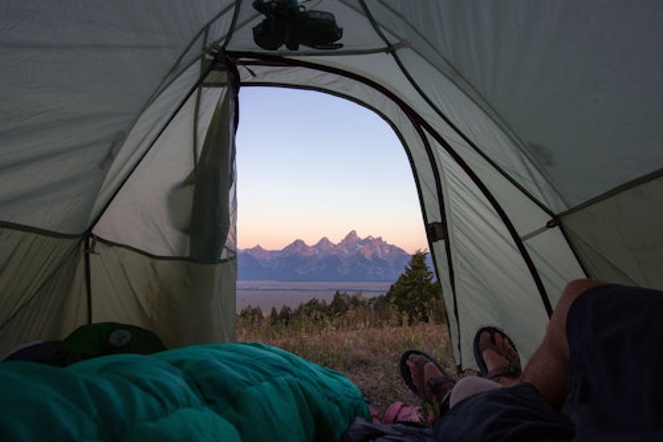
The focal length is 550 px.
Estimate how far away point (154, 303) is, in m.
1.68
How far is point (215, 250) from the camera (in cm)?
169.6
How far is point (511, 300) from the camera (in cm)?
183.9
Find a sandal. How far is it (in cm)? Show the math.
Pixel: (428, 385)
Edge pixels: (402, 355), (444, 394)
Size in the image = √((444 − 402)² + (394 − 355)²) = 57 px
Actual size ≈ 18.0 cm
Depth = focal length × actual size ÷ size in the image = 550 × 18.0 ÷ 57 = 173.7 cm
